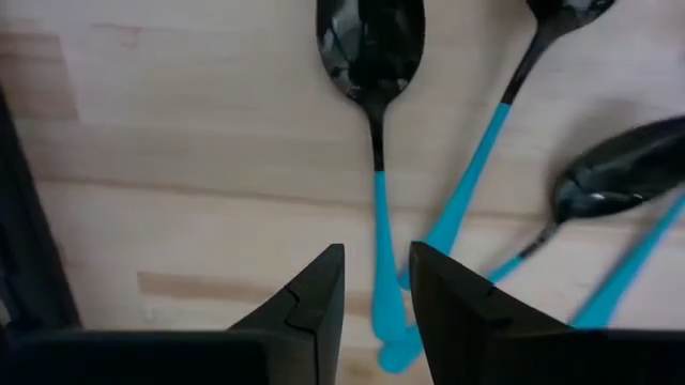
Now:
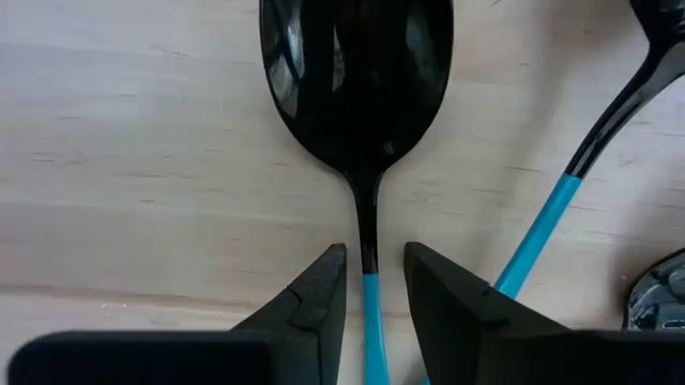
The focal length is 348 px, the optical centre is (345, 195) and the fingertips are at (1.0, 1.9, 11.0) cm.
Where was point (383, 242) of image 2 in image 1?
[388, 152]
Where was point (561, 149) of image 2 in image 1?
[500, 87]
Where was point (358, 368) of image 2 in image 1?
[371, 251]
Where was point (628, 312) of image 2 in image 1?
[555, 202]
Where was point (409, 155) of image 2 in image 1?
[403, 93]
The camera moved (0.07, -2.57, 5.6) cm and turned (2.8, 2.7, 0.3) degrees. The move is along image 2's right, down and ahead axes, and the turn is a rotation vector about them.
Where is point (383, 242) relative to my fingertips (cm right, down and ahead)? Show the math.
Match in image 1: (388, 152)
Lens distortion: small
Without the rotation = (388, 152) rotated by (-2.8, -2.7, -0.3) degrees = (371, 169)
Shift in y = 169 - 242 = -73 px
Pixels from centre = 169 - 195 = -26 px
Depth = (focal length * move down - pixels from centre * move ahead) / shift = (348 * (-2.57) - (-26) * 5.6) / (-73) = (-894.36 - (-145.6)) / (-73) = -748.76 / (-73) = 10.3 cm
Right of the camera = (x - centre x) * depth / focal length = (383 - 345) * 10.3 / 348 = 1.1 cm
Down from the camera = (y - centre y) * depth / focal length = (242 - 195) * 10.3 / 348 = 1.4 cm
From the fingertips = (right, down, depth) - fingertips = (1.1, 1.4, 10.3) - (1.0, 1.9, 11.0) = (0.1, -0.5, -0.7) cm
If I closed now, would that point be between the fingertips? yes
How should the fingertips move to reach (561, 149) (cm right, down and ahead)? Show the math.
Match in image 1: (500, 87)
Lens distortion: small
Without the rotation = (500, 87) rotated by (-2.8, -2.7, -0.3) degrees = (478, 107)
Shift in x = 478 - 561 = -83 px
Pixels from centre = 478 - 345 = 133 px
Depth = (focal length * move right - pixels from centre * move ahead) / shift = (348 * 0.07 - 133 * 5.6) / (-83) = (24.36 - 744.8) / (-83) = -720.44 / (-83) = 8.7 cm
Right of the camera = (x - centre x) * depth / focal length = (561 - 345) * 8.7 / 348 = 5.4 cm
Down from the camera = (y - centre y) * depth / focal length = (149 - 195) * 8.7 / 348 = -1.1 cm
From the fingertips = (right, down, depth) - fingertips = (5.4, -1.1, 8.7) - (1.0, 1.9, 11.0) = (4.4, -3.0, -2.3) cm
If I closed now, would that point be between the fingertips? no
